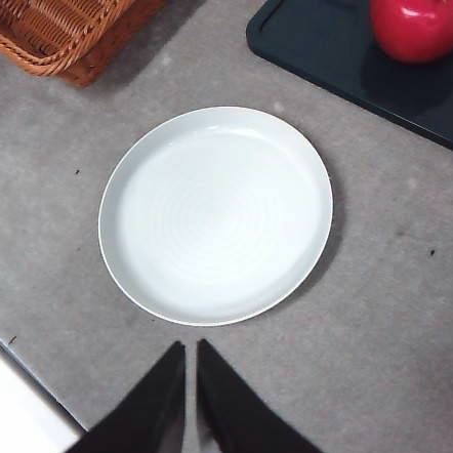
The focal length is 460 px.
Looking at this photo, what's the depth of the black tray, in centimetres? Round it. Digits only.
35
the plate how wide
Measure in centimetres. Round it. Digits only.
18
